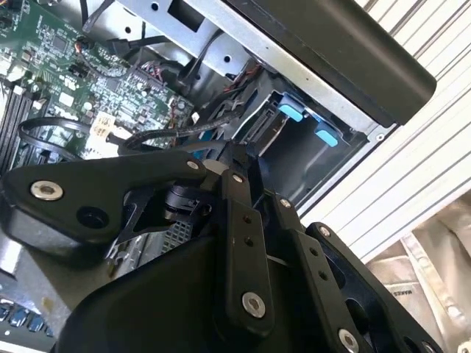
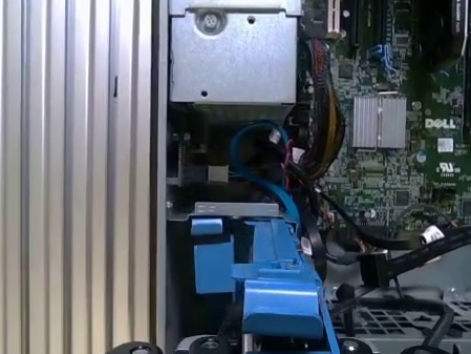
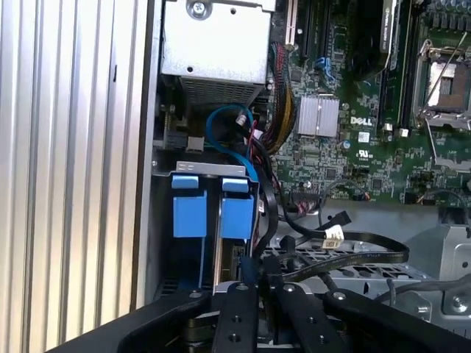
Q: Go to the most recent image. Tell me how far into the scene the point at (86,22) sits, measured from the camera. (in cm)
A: Close to 31.5 cm.
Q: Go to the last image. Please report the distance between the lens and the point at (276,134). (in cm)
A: Around 25.7 cm.
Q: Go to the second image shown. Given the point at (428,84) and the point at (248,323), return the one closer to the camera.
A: The point at (248,323), by the look of it.
